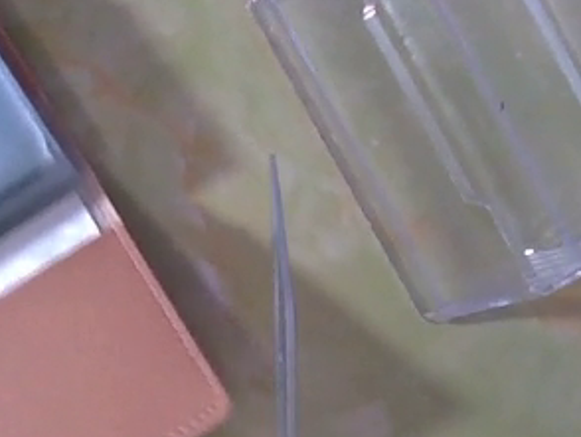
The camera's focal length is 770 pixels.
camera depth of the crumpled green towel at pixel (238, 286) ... not visible
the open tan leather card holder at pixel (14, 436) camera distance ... 18.9 centimeters
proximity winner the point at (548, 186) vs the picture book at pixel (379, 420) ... not found
